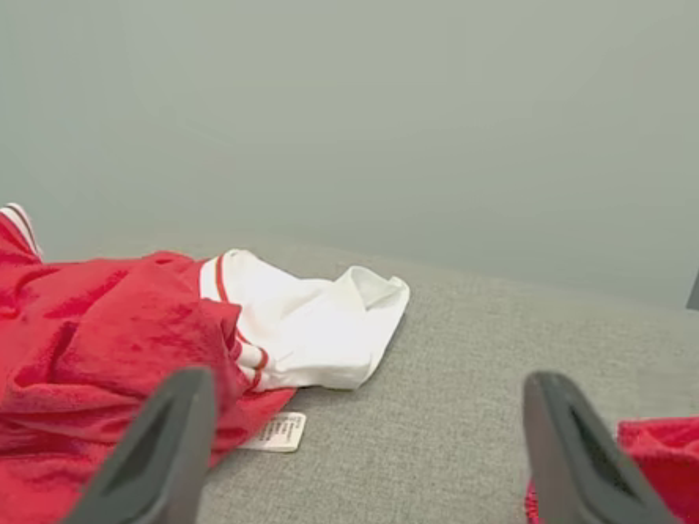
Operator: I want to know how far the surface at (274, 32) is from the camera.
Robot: That's 0.776 m.
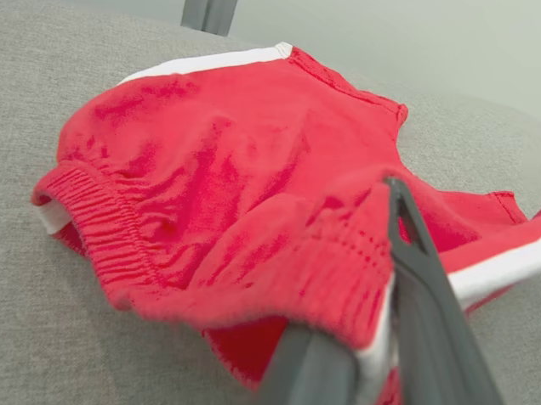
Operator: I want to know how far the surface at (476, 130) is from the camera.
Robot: That's 0.447 m.
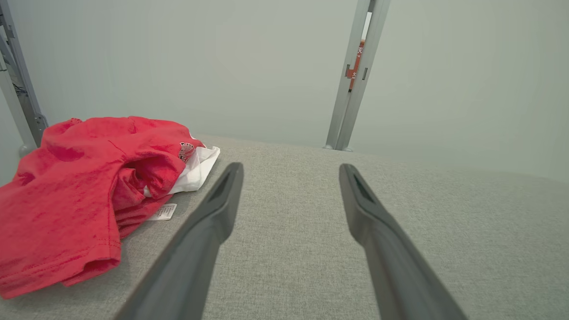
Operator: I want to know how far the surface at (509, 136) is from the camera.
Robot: That's 0.762 m.
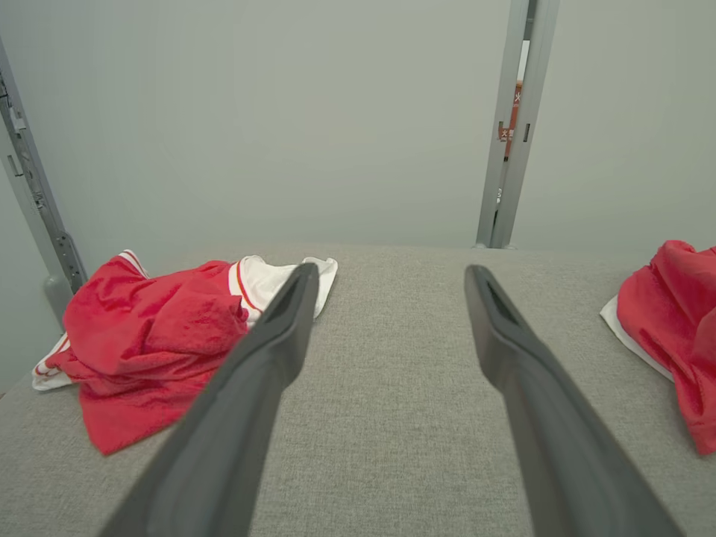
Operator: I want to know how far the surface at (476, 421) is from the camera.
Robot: That's 0.250 m.
